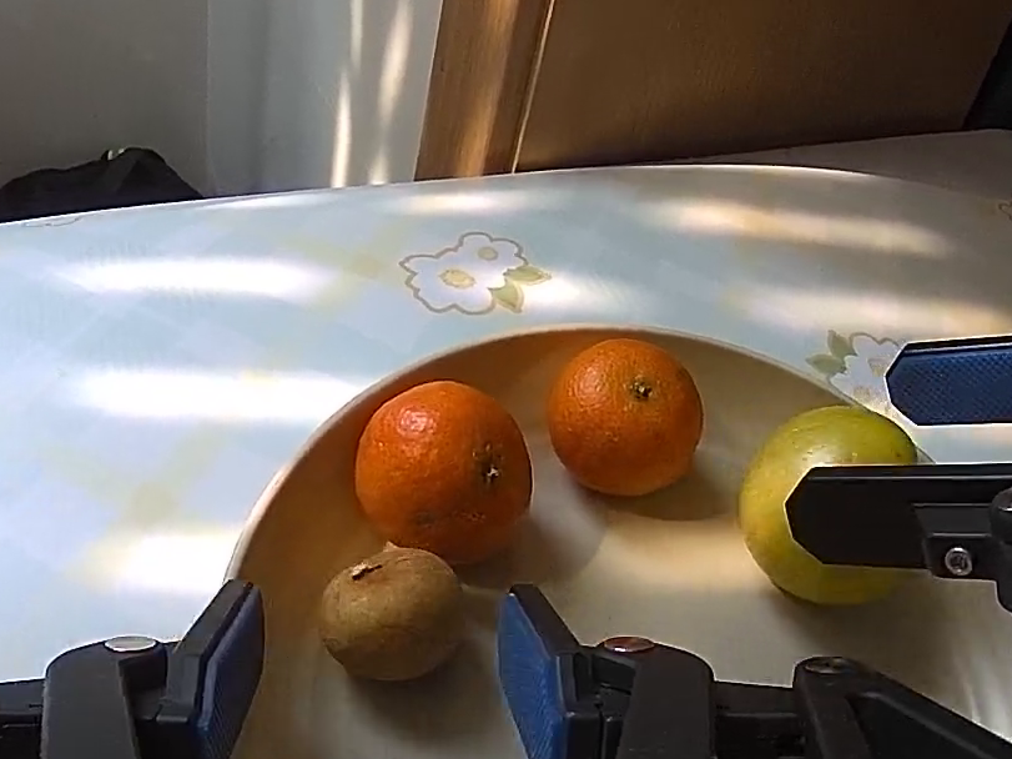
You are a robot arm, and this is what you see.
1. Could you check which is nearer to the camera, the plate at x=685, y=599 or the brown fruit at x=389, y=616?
The brown fruit is nearer.
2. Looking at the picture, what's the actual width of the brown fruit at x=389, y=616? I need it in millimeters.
Best guess: 30 mm.
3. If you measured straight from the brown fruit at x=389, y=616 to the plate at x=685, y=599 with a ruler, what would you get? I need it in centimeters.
I get 7.9 cm.
